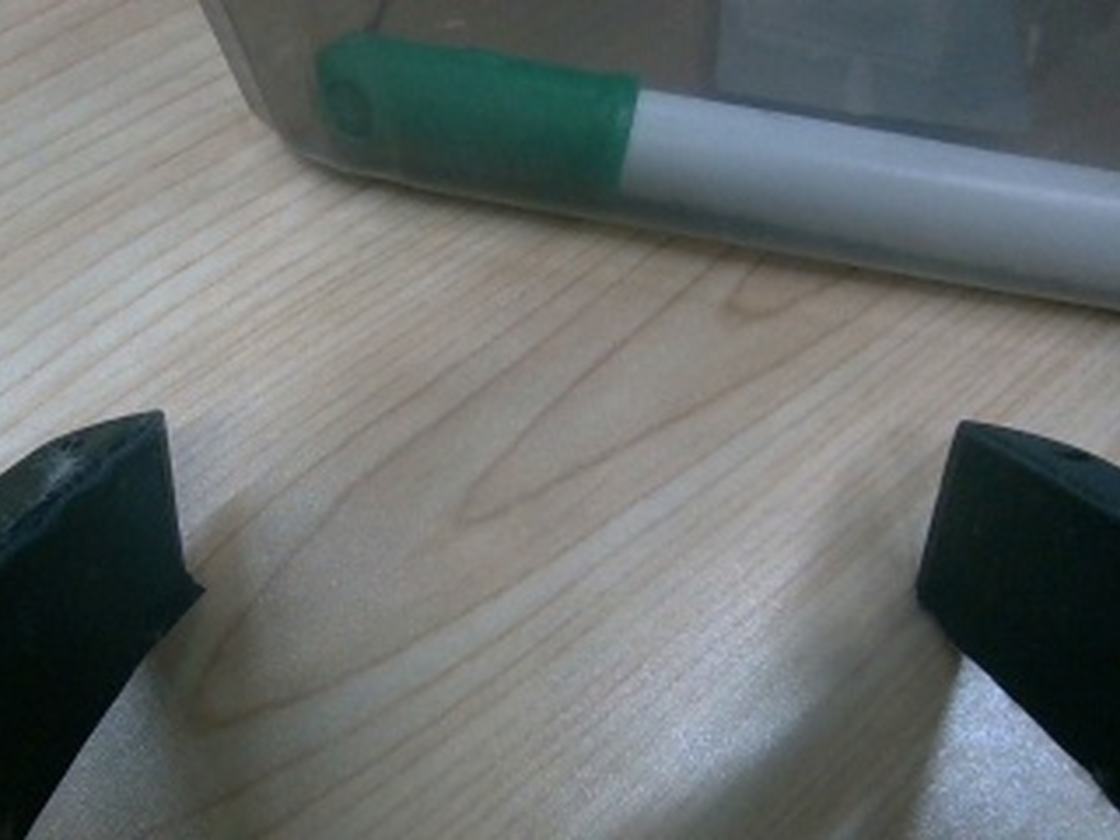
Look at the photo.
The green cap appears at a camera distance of 4.0 inches.
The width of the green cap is 0.8 inches.
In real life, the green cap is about 1.6 inches long.
